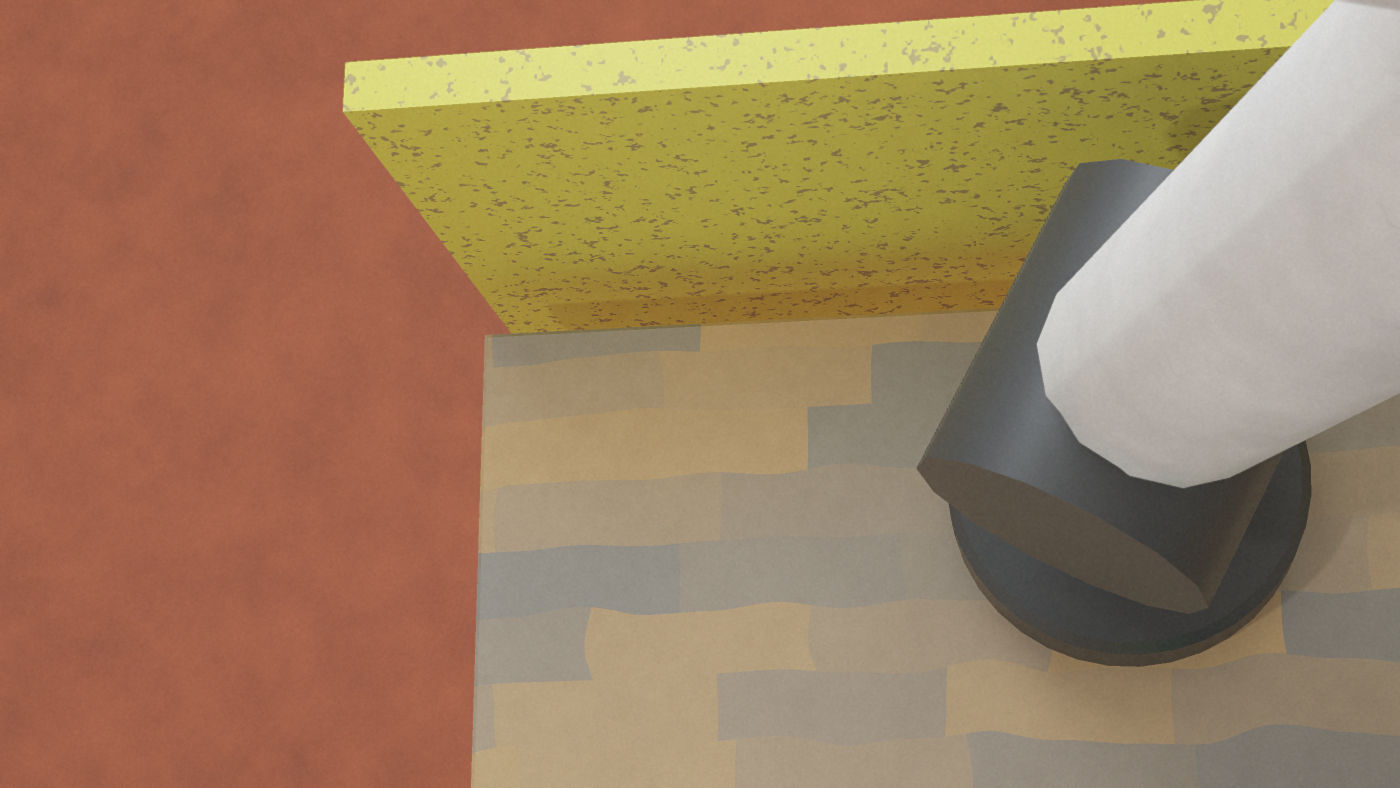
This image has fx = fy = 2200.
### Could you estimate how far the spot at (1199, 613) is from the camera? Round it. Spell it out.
eighty-four centimetres

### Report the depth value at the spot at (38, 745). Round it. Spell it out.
one hundred seventy-two centimetres

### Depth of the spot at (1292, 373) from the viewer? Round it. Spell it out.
fifty-three centimetres

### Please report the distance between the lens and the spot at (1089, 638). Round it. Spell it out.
eighty-five centimetres

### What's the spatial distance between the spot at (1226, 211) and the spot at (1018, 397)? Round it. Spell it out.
twenty-one centimetres

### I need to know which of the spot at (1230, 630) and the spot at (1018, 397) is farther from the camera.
the spot at (1230, 630)

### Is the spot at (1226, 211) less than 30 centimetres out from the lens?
no

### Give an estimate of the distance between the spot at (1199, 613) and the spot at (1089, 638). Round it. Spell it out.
four centimetres

